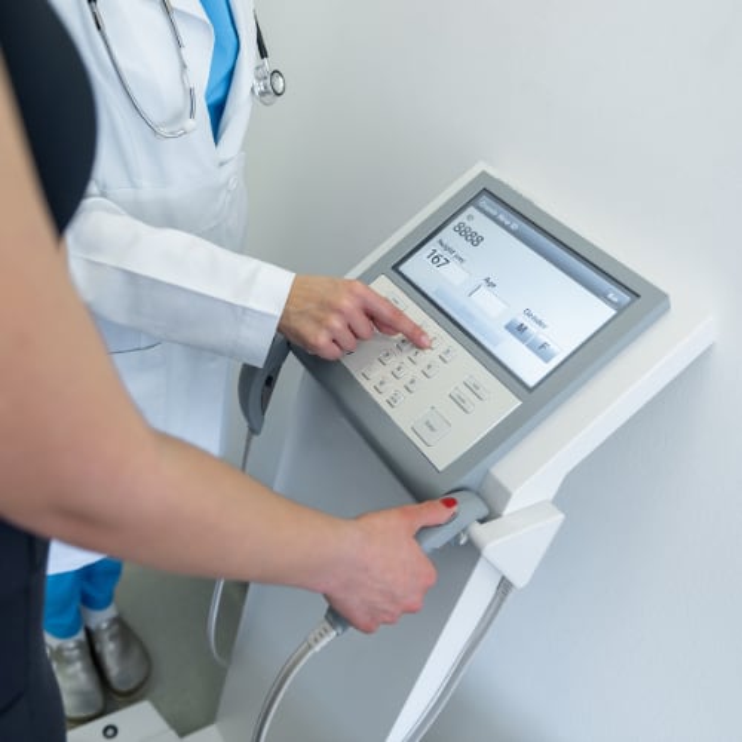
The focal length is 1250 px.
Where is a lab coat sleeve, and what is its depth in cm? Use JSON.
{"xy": [175, 284], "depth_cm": 142.4}
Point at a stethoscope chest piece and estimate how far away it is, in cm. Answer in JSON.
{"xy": [267, 83], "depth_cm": 160.7}
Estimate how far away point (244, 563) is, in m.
1.094
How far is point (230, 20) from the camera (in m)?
1.571
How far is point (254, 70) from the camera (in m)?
1.597
